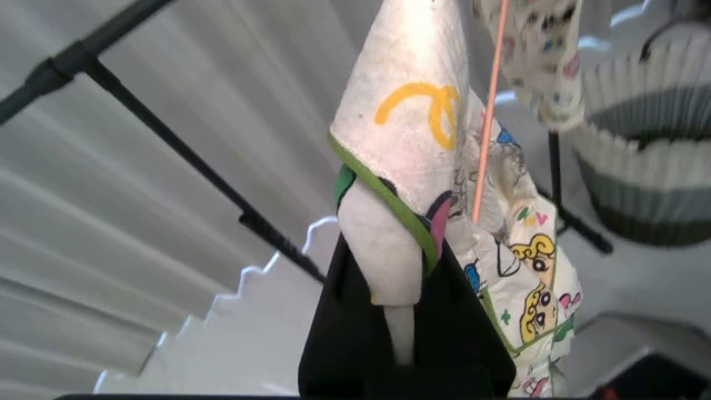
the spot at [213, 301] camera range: 1.7 meters
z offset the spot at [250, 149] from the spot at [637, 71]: 0.4 meters
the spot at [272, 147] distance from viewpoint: 1.4 meters
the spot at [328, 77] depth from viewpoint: 1.3 meters
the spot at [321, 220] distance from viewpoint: 1.7 meters
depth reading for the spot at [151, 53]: 1.0 meters
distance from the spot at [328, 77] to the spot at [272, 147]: 0.3 meters
